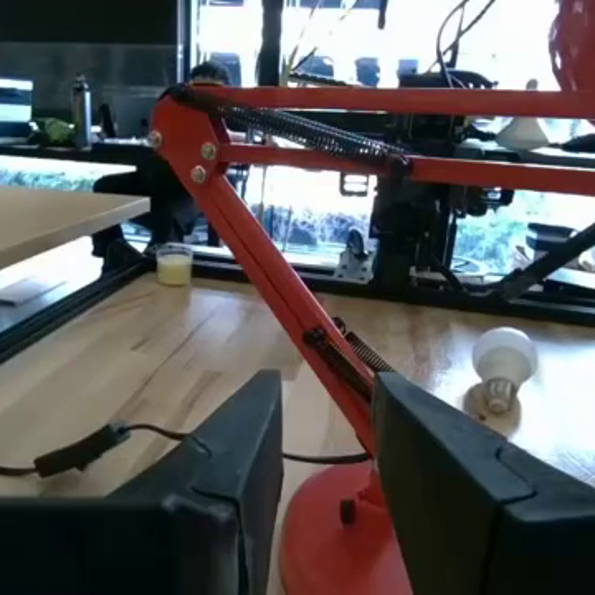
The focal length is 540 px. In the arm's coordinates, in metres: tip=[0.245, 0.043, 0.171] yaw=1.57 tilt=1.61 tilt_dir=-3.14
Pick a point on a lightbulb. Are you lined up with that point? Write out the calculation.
Lightbulb: pixel (504, 352)
Going straight down, the gripper lands: below the picture
Offset right in the picture ≈ 0.210 m
Offset up in the picture ≈ 0.346 m
Picture right, in the arm's axes = (cos(yaw), sin(yaw)) = (cos(1.57), sin(1.57)) = (0.001, 1.000)
Picture up, in the arm's axes = (-sin(yaw), cos(yaw)) = (-1.000, 0.001)
Move = offset right · picture right + offset up · picture up = 0.210 · (0.001, 1.000) + 0.346 · (-1.000, 0.001) = (-0.346, 0.210) m
Goal = tip + move = (0.245, 0.043) + (-0.346, 0.210) = (-0.101, 0.253) m
Distance to move = √((-0.346)² + 0.210²) = 0.405 m
Lined up (within 0.02 m)? 0.405 ≥ 0.02, so no
